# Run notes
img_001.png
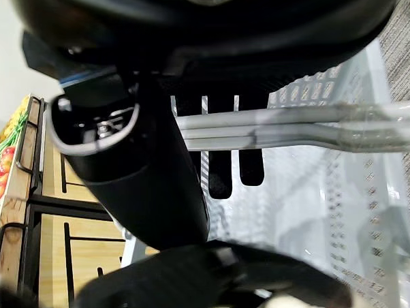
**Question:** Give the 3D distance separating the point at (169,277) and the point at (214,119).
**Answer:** It comes to 73 mm.

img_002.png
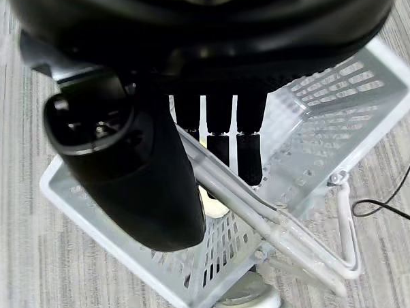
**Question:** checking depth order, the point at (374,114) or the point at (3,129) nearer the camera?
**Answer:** The point at (374,114) is in front.

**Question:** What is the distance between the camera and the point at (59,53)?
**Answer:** 51 mm from the camera.

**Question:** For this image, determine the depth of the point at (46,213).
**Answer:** Around 678 mm.

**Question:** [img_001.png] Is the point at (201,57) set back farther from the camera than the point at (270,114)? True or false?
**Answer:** False.

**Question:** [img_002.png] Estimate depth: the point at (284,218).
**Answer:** The point at (284,218) sits about 133 mm away.

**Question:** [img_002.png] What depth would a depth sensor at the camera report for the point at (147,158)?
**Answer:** Roughly 61 mm.

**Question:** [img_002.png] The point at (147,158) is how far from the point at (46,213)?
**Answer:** 826 mm or so.

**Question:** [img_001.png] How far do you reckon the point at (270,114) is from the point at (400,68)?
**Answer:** Close to 826 mm.

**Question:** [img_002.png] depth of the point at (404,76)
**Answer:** I'd say 244 mm.

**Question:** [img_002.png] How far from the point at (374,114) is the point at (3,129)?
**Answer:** About 1078 mm apart.

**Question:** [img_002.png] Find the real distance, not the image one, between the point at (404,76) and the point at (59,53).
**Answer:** About 340 mm.

